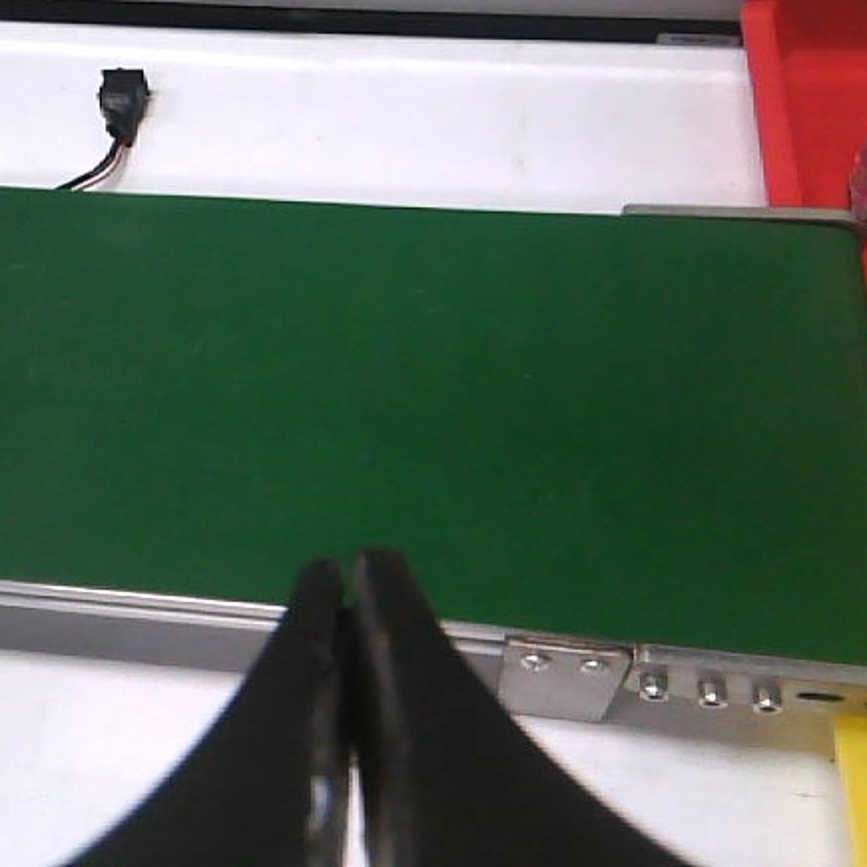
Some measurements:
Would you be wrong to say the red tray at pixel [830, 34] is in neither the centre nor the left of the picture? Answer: no
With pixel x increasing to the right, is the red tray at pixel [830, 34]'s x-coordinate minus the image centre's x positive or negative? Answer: positive
